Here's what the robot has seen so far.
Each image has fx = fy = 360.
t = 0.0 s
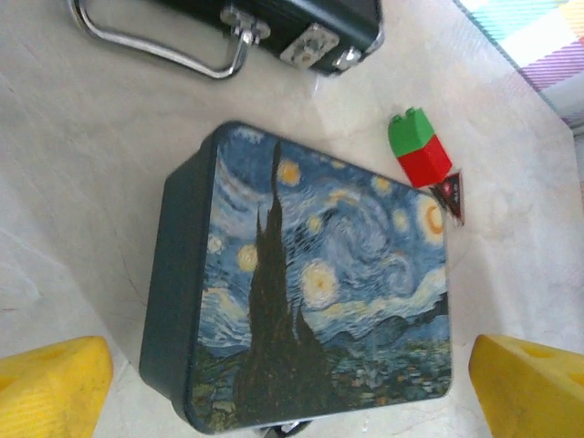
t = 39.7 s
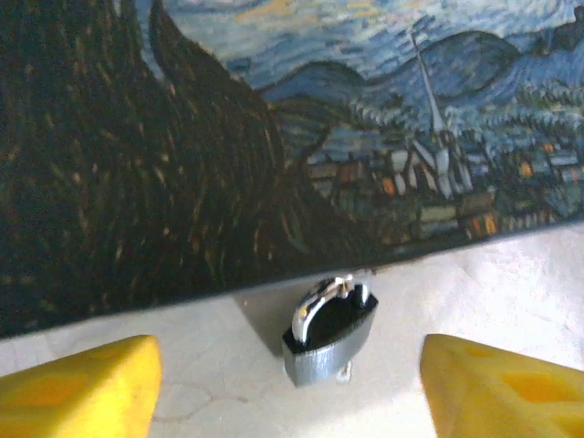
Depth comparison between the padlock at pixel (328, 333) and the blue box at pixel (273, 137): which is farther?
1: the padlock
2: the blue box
1
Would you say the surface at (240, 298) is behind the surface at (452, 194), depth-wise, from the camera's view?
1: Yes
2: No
1
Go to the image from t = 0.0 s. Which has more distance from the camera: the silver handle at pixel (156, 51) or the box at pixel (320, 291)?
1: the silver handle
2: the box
1
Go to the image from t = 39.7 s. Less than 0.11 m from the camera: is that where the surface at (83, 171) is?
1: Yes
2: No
1
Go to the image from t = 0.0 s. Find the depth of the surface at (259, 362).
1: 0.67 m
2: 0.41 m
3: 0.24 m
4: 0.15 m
4
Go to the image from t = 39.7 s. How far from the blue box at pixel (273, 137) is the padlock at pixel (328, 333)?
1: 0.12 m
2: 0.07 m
2
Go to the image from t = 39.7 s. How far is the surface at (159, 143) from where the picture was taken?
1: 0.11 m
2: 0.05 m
2
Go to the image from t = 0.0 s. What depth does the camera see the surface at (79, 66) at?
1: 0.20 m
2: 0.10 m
1
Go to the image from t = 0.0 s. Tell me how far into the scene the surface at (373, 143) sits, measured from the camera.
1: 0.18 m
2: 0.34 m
2
